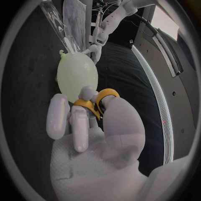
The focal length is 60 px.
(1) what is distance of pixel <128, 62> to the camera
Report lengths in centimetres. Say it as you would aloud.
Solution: One hundred forty-three centimetres
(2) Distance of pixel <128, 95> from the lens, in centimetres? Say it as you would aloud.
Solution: Ninety-three centimetres
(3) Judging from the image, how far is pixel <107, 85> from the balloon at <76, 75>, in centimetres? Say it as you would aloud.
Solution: Eighty-two centimetres
